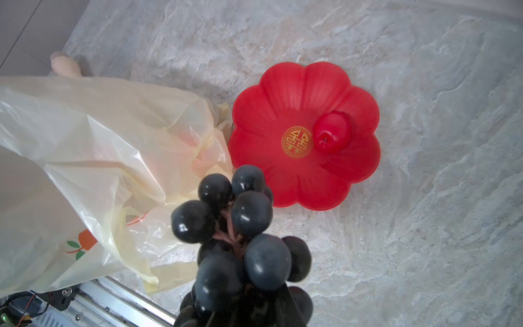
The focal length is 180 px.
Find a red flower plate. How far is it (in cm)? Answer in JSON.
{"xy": [278, 108], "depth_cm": 37.1}
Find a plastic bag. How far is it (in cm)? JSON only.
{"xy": [126, 143], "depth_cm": 16.9}
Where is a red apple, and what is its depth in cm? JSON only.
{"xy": [333, 130], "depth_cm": 30.8}
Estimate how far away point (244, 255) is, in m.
0.080
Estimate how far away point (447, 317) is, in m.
0.284
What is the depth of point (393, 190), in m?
0.325
